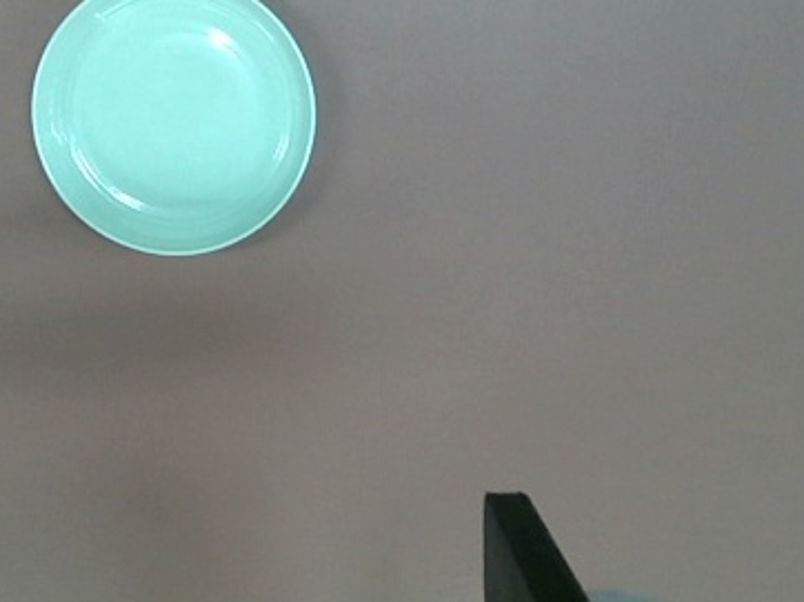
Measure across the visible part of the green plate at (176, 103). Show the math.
Real size ≈ 19.7 cm
Opposite edges: (32, 113), (314, 113)
Size in the image = 314 - 32 = 282 px
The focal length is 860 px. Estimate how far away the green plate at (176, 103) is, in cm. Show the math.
Distance = focal length * real size / size in the image = 860 * 19.7 / 282 = 60.1 cm
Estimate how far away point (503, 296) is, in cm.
63.7
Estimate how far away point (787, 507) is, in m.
0.658
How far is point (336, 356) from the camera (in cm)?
64.8
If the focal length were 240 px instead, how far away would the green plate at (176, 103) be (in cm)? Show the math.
Distance = focal length * real size / size in the image = 240 * 19.7 / 282 = 16.8 cm
